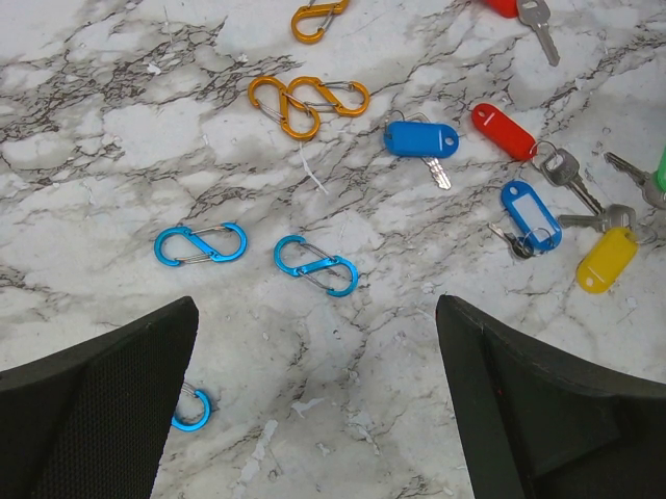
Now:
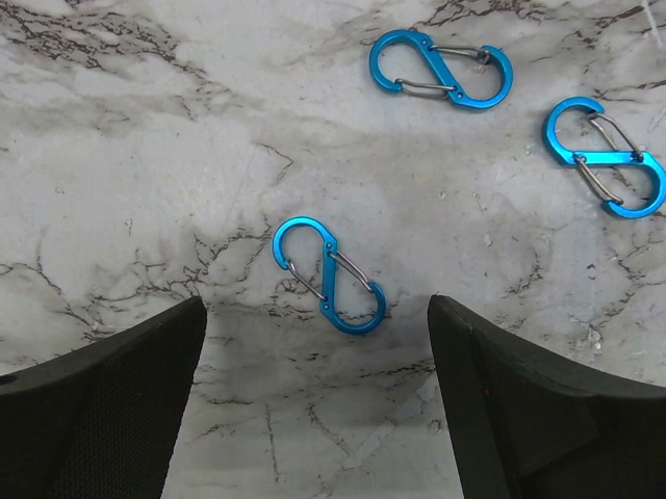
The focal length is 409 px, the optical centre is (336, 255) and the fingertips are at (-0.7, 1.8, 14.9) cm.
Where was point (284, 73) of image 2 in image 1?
[104, 273]
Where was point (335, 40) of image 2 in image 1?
[132, 243]
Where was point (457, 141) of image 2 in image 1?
[227, 282]
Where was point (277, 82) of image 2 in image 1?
[100, 280]
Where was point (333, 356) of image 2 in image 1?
[187, 451]
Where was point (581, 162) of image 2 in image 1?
[300, 273]
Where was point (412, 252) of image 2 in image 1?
[220, 360]
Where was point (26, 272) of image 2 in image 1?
out of view
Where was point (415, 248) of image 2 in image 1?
[221, 357]
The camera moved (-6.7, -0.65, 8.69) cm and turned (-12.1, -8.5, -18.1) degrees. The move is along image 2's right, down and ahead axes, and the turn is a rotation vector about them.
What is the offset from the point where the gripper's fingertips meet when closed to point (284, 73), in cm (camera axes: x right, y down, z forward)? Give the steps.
Match in image 1: (104, 273)
Lens distortion: small
Without the rotation = (104, 273) rotated by (12.1, 8.5, 18.1) degrees = (191, 127)
Parallax in x = 191 − 284 = -93 px
Pixels from centre = 191 − 336 = -145 px
Depth = (focal length × move right − pixels from centre × move ahead) / parallax = (409 × (-6.7) − (-145) × 8.69) / (-93) = (-2740.3 − (-1260.05)) / (-93) = -1480.25 / (-93) = 15.9 cm
Right of the camera = (x − centre x) × depth / focal length = (284 − 336) × 15.9 / 409 = -2.0 cm
Down from the camera = (y − centre y) × depth / focal length = (73 − 255) × 15.9 / 409 = -7.1 cm
From the fingertips = (right, down, depth) − fingertips = (-2.0, -7.1, 15.9) − (-0.7, 1.8, 14.9) = (-1.3, -8.9, 1.0) cm
Between the fingers? no
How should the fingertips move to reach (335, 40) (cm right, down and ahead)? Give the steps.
Match in image 1: (132, 243)
Lens distortion: small
Without the rotation = (132, 243) rotated by (12.1, 8.5, 18.1) degrees = (222, 106)
Parallax in x = 222 − 335 = -113 px
Pixels from centre = 222 − 336 = -114 px
Depth = (focal length × move right − pixels from centre × move ahead) / parallax = (409 × (-6.7) − (-114) × 8.69) / (-113) = (-2740.3 − (-990.66)) / (-113) = -1749.64 / (-113) = 15.5 cm
Right of the camera = (x − centre x) × depth / focal length = (335 − 336) × 15.5 / 409 = 0.0 cm
Down from the camera = (y − centre y) × depth / focal length = (40 − 255) × 15.5 / 409 = -8.1 cm
From the fingertips = (right, down, depth) − fingertips = (0.0, -8.1, 15.5) − (-0.7, 1.8, 14.9) = (0.7, -9.9, 0.6) cm
Between the fingers? no
